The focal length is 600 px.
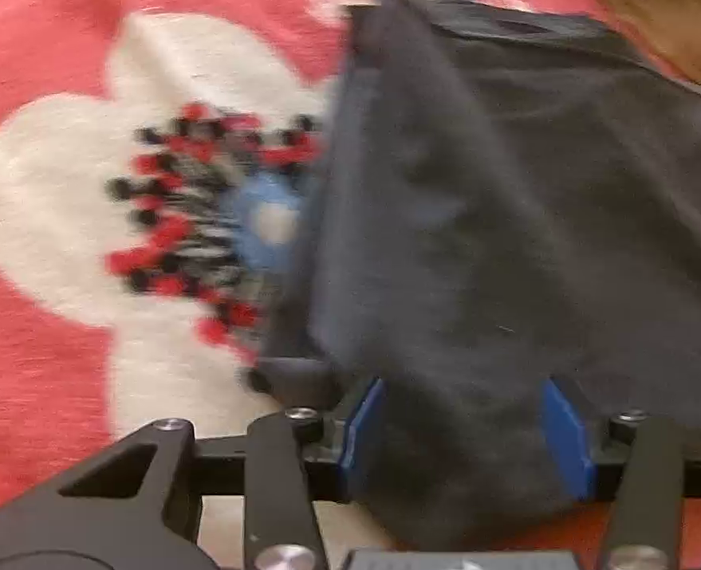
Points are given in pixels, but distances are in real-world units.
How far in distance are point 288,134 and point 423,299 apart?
0.10 metres

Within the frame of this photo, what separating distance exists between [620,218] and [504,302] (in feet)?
0.29

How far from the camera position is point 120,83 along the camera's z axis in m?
0.24

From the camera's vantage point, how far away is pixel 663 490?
7.2 centimetres

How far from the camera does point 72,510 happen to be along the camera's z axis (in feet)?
0.24

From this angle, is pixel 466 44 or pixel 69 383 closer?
pixel 69 383

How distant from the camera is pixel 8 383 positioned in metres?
0.17

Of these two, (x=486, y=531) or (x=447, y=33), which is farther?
(x=447, y=33)

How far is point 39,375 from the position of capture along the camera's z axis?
170 millimetres

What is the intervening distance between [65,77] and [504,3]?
315 millimetres

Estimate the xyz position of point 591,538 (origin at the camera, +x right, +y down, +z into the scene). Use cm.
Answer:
(8.7, 9.8, 19.9)

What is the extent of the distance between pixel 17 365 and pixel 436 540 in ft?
0.47

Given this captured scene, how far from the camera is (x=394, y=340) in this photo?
0.20 m

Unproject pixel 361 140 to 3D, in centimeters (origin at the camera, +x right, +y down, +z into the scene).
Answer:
(0.4, -6.1, 25.0)

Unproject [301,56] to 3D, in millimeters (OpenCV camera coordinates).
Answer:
(-28, -116, 291)

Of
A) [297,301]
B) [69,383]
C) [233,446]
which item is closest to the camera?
[233,446]

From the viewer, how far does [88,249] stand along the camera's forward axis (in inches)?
7.83

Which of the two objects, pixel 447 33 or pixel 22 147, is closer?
pixel 22 147

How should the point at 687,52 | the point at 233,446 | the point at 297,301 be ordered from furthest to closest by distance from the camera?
1. the point at 687,52
2. the point at 297,301
3. the point at 233,446

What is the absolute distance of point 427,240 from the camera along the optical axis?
0.23 metres

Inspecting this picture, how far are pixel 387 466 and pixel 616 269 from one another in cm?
14.3

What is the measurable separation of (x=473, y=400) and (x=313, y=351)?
0.185 feet

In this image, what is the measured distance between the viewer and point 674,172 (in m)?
0.29
